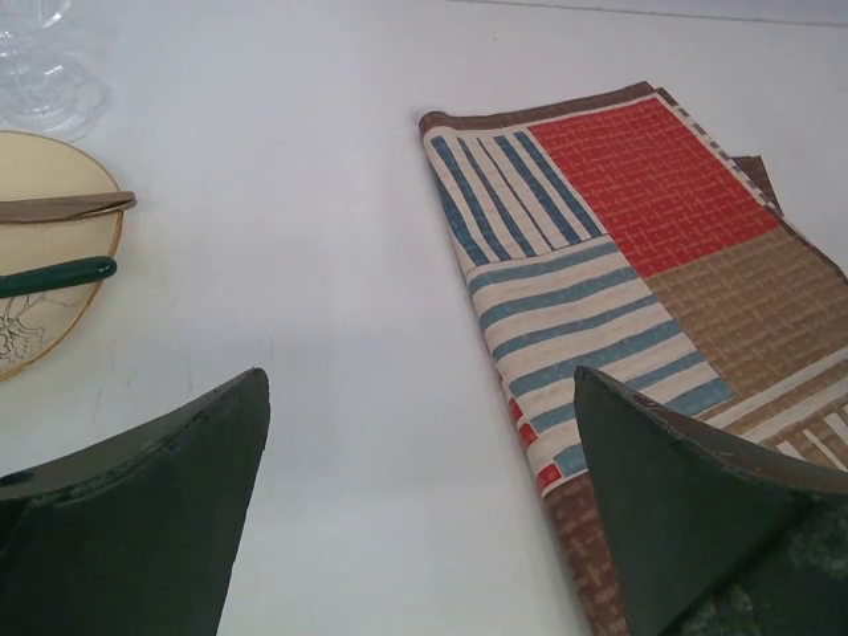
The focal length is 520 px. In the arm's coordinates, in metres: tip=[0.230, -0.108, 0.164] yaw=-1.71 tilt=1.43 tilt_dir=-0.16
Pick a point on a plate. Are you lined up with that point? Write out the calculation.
Plate: at (40, 166)
Going straight down, the gripper lands at: (385, 501)
Offset right in the image ~ -0.239 m
Offset up in the image ~ 0.204 m
Image right, in the arm's axes = (cos(yaw), sin(yaw)) = (cos(-1.71), sin(-1.71)) = (-0.139, -0.990)
Image up, in the arm's axes = (-sin(yaw), cos(yaw)) = (0.990, -0.139)
Move = offset right * image right + offset up * image up = -0.239 * (-0.139, -0.990) + 0.204 * (0.990, -0.139) = (0.235, 0.208) m
Goal = tip + move = (0.230, -0.108) + (0.235, 0.208) = (0.465, 0.100) m
Length of the move = sqrt(0.235**2 + 0.208**2) = 0.314 m
Lined up (within 0.02 m)? 0.314 >= 0.02, so no
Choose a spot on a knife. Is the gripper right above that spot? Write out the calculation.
Knife: at (86, 270)
Going straight down, the gripper lands at: (385, 501)
Offset right in the image ~ -0.173 m
Offset up in the image ~ 0.111 m
Image right, in the arm's axes = (cos(yaw), sin(yaw)) = (cos(-1.71), sin(-1.71)) = (-0.139, -0.990)
Image up, in the arm's axes = (-sin(yaw), cos(yaw)) = (0.990, -0.139)
Move = offset right * image right + offset up * image up = -0.173 * (-0.139, -0.990) + 0.111 * (0.990, -0.139) = (0.134, 0.156) m
Goal = tip + move = (0.230, -0.108) + (0.134, 0.156) = (0.364, 0.048) m
Length of the move = sqrt(0.134**2 + 0.156**2) = 0.206 m
Lined up (within 0.02 m)? 0.206 >= 0.02, so no
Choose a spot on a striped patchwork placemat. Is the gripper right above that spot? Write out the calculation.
Striped patchwork placemat: at (626, 251)
Going straight down, the gripper lands at: (385, 501)
Offset right in the image ~ 0.178 m
Offset up in the image ~ 0.190 m
Image right, in the arm's axes = (cos(yaw), sin(yaw)) = (cos(-1.71), sin(-1.71)) = (-0.139, -0.990)
Image up, in the arm's axes = (-sin(yaw), cos(yaw)) = (0.990, -0.139)
Move = offset right * image right + offset up * image up = 0.178 * (-0.139, -0.990) + 0.190 * (0.990, -0.139) = (0.163, -0.203) m
Goal = tip + move = (0.230, -0.108) + (0.163, -0.203) = (0.393, -0.311) m
Length of the move = sqrt(0.163**2 + (-0.203)**2) = 0.260 m
Lined up (within 0.02 m)? 0.260 >= 0.02, so no
